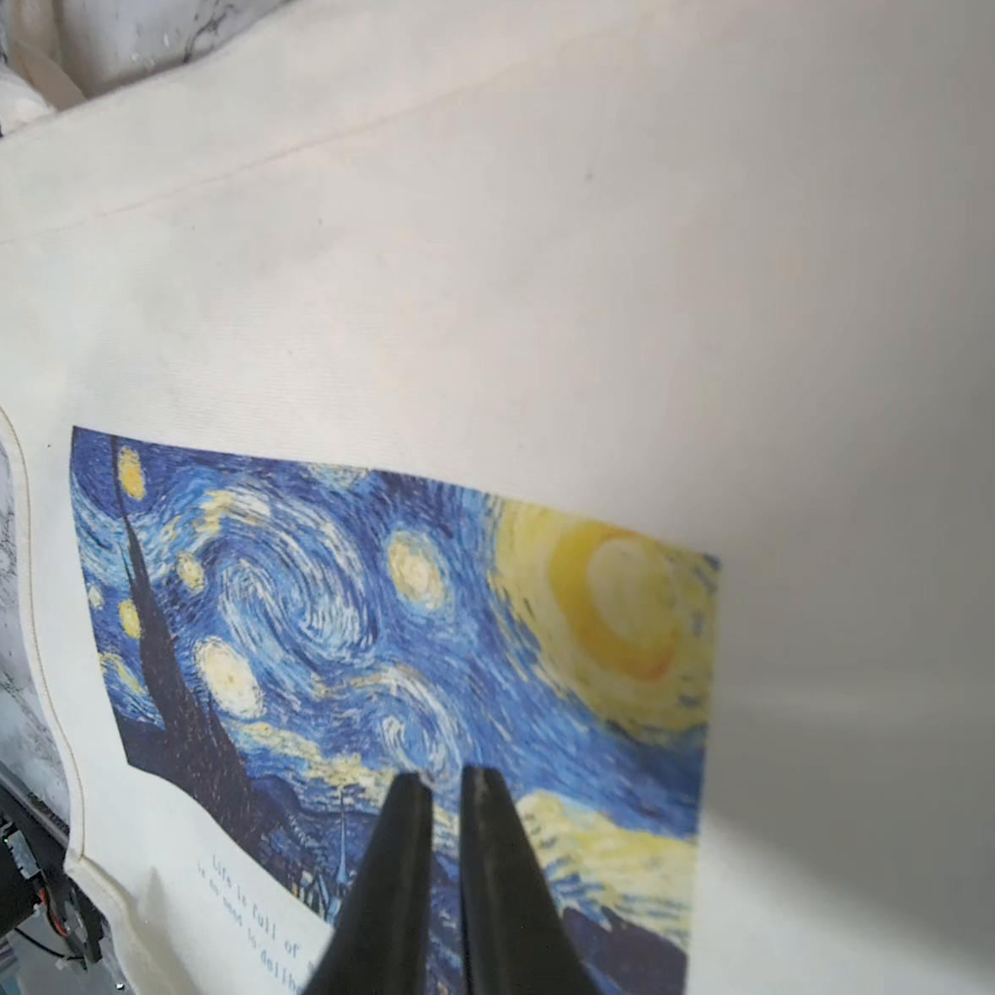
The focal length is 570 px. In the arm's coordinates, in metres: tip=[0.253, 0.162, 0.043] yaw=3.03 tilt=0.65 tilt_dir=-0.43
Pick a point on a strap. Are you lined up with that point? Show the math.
Strap: pixel (24, 91)
Going straight down, the gripper lands at: (525, 703)
Error right in the picture ≈ -0.129 m
Error up in the picture ≈ 0.124 m
Picture right, in the arm's axes = (cos(yaw), sin(yaw)) = (cos(3.03), sin(3.03)) = (-0.994, 0.111)
Picture up, in the arm's axes = (-sin(yaw), cos(yaw)) = (-0.111, -0.994)
Move = error right * picture right + error up * picture up = -0.129 * (-0.994, 0.111) + 0.124 * (-0.111, -0.994) = (0.114, -0.138) m
Target = tip + move = (0.253, 0.162) + (0.114, -0.138) = (0.367, 0.024) m
Length of the move = sqrt(0.114^2 + (-0.138)^2) = 0.179 m
Lined up (within 0.02 m)? 0.179 >= 0.02, so no
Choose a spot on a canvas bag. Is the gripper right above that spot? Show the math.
Canvas bag: pixel (759, 273)
Going straight down, the gripper lands at: (525, 703)
Error right in the picture ≈ 0.033 m
Error up in the picture ≈ 0.080 m
Picture right, in the arm's axes = (cos(yaw), sin(yaw)) = (cos(3.03), sin(3.03)) = (-0.994, 0.111)
Picture up, in the arm's axes = (-sin(yaw), cos(yaw)) = (-0.111, -0.994)
Move = error right * picture right + error up * picture up = 0.033 * (-0.994, 0.111) + 0.080 * (-0.111, -0.994) = (-0.042, -0.076) m
Target = tip + move = (0.253, 0.162) + (-0.042, -0.076) = (0.211, 0.086) m
Length of the move = sqrt((-0.042)^2 + (-0.076)^2) = 0.087 m
Lined up (within 0.02 m)? 0.087 >= 0.02, so no
